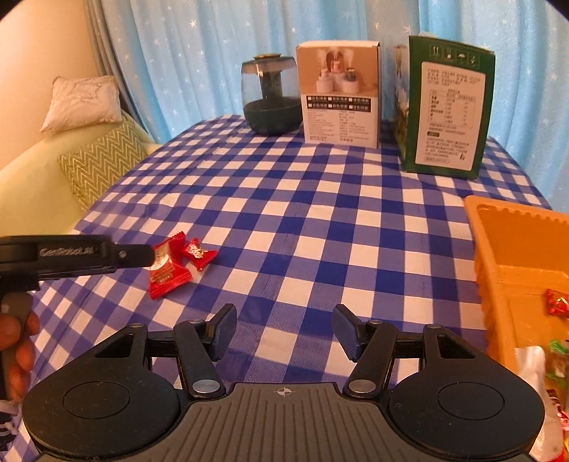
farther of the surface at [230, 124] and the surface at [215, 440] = surface at [230, 124]
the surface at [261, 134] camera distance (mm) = 516
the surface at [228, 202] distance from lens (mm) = 348
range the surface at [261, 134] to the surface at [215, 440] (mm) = 546
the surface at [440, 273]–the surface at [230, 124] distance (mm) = 576
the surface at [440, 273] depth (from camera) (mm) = 226
